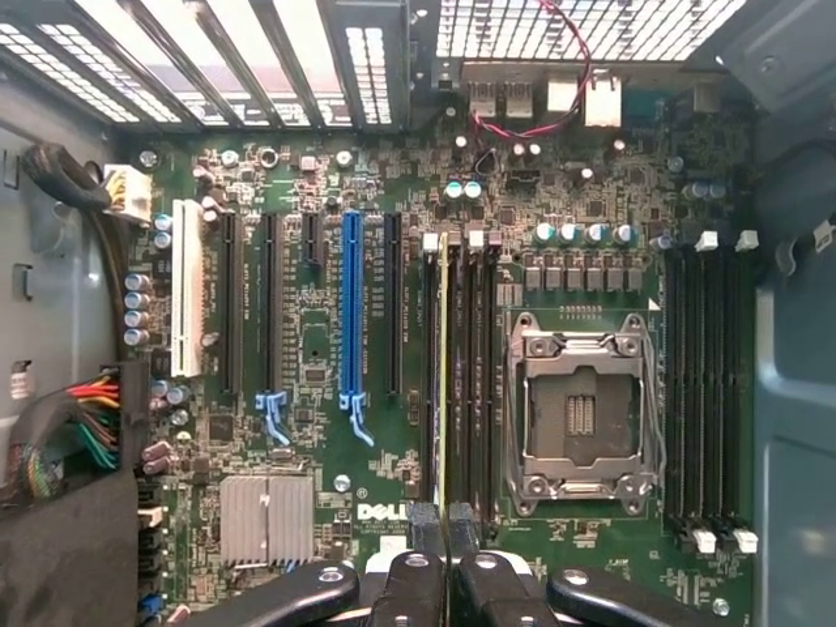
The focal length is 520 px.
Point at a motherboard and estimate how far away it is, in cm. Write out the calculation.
Position in the image: (448, 314)
Edges: (149, 358), (751, 360)
Size in the image = √((751 − 149)² + (360 − 358)²) = 602 px
Physical size ≈ 31.0 cm
Distance = focal length × physical size / size in the image = 520 × 31.0 / 602 = 26.8 cm
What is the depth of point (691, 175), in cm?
26.7
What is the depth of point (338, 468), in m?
0.263
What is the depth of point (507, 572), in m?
0.095
